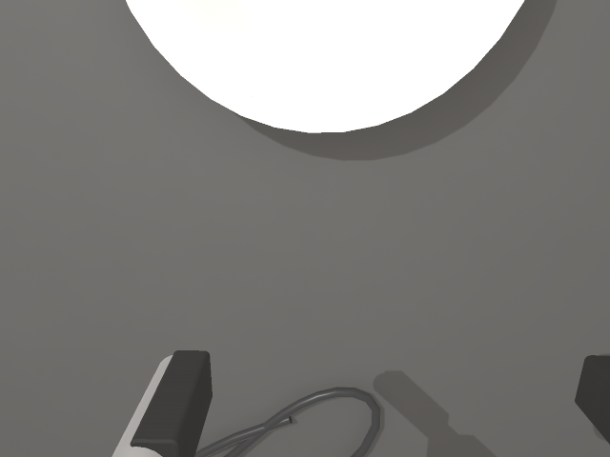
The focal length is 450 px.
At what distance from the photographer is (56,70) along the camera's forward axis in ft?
0.642

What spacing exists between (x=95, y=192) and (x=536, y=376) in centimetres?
24.8

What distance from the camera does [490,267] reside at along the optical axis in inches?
8.82

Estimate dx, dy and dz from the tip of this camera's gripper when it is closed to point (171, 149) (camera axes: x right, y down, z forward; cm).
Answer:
(-8.7, -7.9, 8.0)

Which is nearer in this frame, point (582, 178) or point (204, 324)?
point (582, 178)

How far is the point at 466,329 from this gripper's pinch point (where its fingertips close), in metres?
0.125

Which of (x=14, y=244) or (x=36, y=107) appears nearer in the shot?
(x=36, y=107)

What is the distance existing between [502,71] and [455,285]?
102 millimetres

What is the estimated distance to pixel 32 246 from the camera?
22.5 cm

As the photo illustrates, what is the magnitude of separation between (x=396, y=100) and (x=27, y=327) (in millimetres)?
221

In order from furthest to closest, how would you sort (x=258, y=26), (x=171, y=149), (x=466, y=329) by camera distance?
(x=466, y=329)
(x=171, y=149)
(x=258, y=26)

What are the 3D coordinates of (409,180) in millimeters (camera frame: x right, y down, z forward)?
(49, -22, 210)

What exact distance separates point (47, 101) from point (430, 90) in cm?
16.6

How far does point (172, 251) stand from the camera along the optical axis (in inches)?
8.83

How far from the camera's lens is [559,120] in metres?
0.199

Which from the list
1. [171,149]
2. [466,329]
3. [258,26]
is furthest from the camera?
[466,329]

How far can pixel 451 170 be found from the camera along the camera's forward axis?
20.8 cm

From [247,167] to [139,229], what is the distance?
63mm

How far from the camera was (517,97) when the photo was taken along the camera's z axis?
19.6cm

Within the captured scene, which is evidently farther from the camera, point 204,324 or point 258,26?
point 204,324

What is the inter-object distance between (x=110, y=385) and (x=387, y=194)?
0.186m

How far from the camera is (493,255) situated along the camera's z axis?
0.728ft

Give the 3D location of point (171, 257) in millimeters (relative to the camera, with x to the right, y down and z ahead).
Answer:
(-67, 15, 225)

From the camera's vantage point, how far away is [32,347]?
0.806 ft

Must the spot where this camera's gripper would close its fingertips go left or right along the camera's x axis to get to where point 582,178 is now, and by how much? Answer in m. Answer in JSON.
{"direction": "right", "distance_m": 0.103}

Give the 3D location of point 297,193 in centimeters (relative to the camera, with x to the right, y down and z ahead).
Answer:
(-0.3, -1.6, 21.3)
